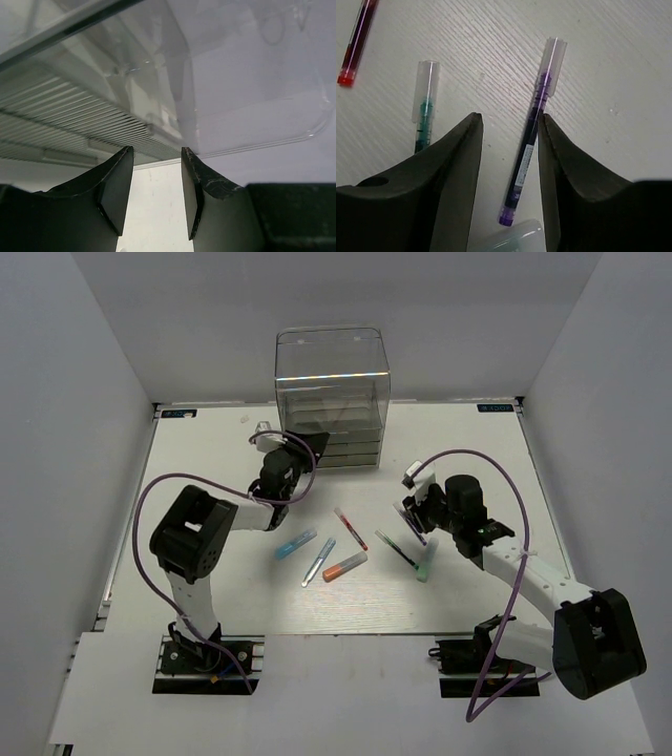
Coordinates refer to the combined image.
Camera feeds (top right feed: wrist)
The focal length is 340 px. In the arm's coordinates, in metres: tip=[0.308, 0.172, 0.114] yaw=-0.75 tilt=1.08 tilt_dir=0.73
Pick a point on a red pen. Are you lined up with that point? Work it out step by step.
Red pen: at (368, 20)
Where the gripper would land if lowered vertically: (492, 131)
Offset right in the picture ≈ -0.091 m
Offset up in the picture ≈ 0.075 m
Picture right, in the arm's axes = (cos(yaw), sin(yaw)) = (cos(-0.75), sin(-0.75)) = (0.732, -0.682)
Picture up, in the arm's axes = (-sin(yaw), cos(yaw)) = (0.682, 0.732)
Move = offset right * picture right + offset up * picture up = -0.091 * (0.732, -0.682) + 0.075 * (0.682, 0.732) = (-0.015, 0.117) m
New position = tip + move = (0.308, 0.172) + (-0.015, 0.117) = (0.293, 0.289) m
Distance to move = sqrt((-0.015)^2 + 0.117^2) = 0.118 m
Lined up (within 0.02 m)? 0.118 >= 0.02, so no
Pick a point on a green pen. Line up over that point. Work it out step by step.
Green pen: at (426, 105)
Where the gripper would land if lowered vertically: (492, 131)
Offset right in the picture ≈ -0.047 m
Offset up in the picture ≈ 0.017 m
Picture right, in the arm's axes = (cos(yaw), sin(yaw)) = (cos(-0.75), sin(-0.75)) = (0.732, -0.682)
Picture up, in the arm's axes = (-sin(yaw), cos(yaw)) = (0.682, 0.732)
Move = offset right * picture right + offset up * picture up = -0.047 * (0.732, -0.682) + 0.017 * (0.682, 0.732) = (-0.023, 0.044) m
New position = tip + move = (0.308, 0.172) + (-0.023, 0.044) = (0.285, 0.216) m
Distance to move = sqrt((-0.023)^2 + 0.044^2) = 0.050 m
Lined up before moving (within 0.02 m)? 0.050 >= 0.02, so no
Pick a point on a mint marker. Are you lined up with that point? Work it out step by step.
Mint marker: at (502, 248)
Where the gripper would land if lowered vertically: (492, 131)
Offset right in the picture ≈ 0.009 m
Offset up in the picture ≈ -0.082 m
Picture right, in the arm's axes = (cos(yaw), sin(yaw)) = (cos(-0.75), sin(-0.75)) = (0.732, -0.682)
Picture up, in the arm's axes = (-sin(yaw), cos(yaw)) = (0.682, 0.732)
Move = offset right * picture right + offset up * picture up = 0.009 * (0.732, -0.682) + (-0.082) * (0.682, 0.732) = (-0.049, -0.066) m
New position = tip + move = (0.308, 0.172) + (-0.049, -0.066) = (0.259, 0.106) m
Distance to move = sqrt((-0.049)^2 + (-0.066)^2) = 0.082 m
Lined up (within 0.02 m)? 0.082 >= 0.02, so no
